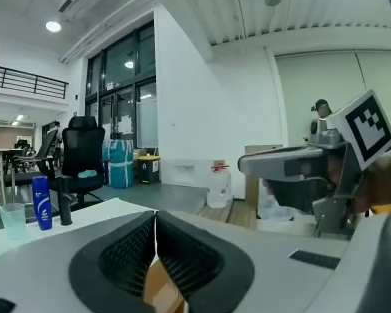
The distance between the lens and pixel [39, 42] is 9 ft.
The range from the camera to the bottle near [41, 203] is 1 ft.
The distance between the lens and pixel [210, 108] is 9 ft.
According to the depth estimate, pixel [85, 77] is 14 ft from the camera.
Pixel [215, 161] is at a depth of 9 ft.
